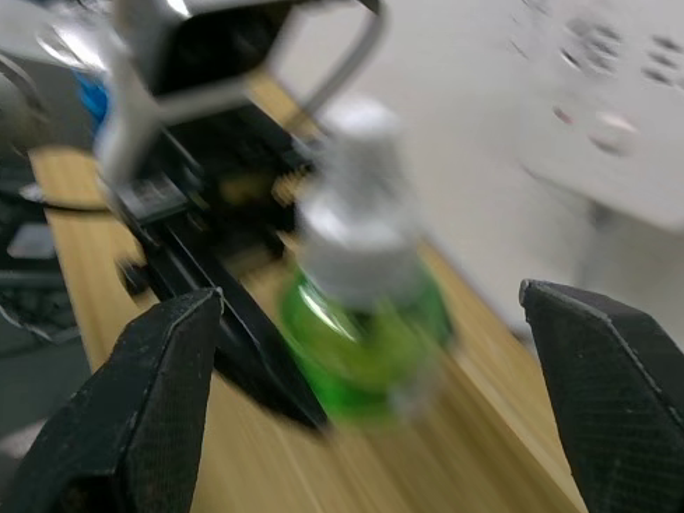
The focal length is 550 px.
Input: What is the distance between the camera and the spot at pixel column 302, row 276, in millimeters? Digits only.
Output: 141
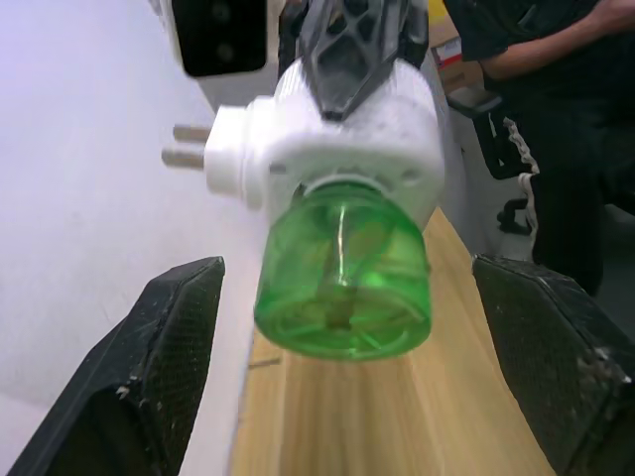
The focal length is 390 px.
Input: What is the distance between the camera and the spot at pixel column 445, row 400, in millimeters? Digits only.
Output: 323
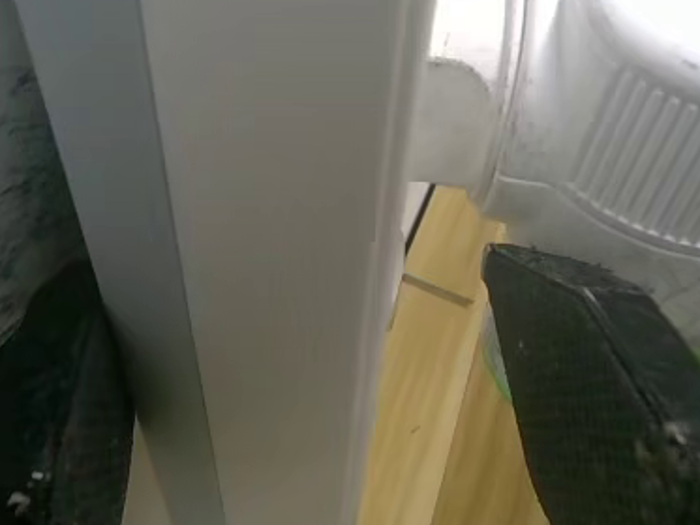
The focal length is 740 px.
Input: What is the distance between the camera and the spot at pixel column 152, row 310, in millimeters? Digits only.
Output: 72
